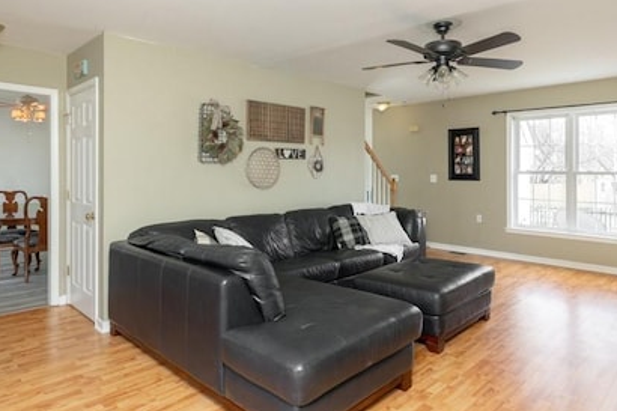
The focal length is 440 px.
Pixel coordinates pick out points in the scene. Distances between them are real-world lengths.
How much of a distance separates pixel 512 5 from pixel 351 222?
2560 mm

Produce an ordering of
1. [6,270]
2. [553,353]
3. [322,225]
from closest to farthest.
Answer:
[553,353], [322,225], [6,270]

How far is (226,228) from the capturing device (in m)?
3.87

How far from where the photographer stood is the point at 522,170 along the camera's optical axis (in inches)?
235

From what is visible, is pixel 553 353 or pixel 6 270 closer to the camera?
pixel 553 353

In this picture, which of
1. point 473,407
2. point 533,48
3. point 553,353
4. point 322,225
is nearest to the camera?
point 473,407

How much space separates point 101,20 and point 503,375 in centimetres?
363

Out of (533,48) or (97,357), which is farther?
(533,48)

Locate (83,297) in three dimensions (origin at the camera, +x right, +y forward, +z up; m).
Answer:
(-1.94, 4.01, -0.77)

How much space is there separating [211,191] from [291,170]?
1.03 m

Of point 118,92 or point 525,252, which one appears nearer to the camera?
point 118,92

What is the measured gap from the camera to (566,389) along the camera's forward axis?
258 centimetres

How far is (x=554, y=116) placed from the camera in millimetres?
5548

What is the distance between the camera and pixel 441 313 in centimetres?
307

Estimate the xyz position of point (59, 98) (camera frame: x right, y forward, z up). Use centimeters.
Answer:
(-233, 416, 102)

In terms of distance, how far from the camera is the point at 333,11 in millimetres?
2910

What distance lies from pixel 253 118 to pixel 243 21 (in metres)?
1.38

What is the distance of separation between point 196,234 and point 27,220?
279 centimetres

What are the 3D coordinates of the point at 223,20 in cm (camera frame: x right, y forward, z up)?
(-62, 312, 137)

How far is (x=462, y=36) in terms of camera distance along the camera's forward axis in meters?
3.39

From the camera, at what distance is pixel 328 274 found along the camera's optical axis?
3.75 meters

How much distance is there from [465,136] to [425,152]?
77 cm

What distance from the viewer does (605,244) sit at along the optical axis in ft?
17.2
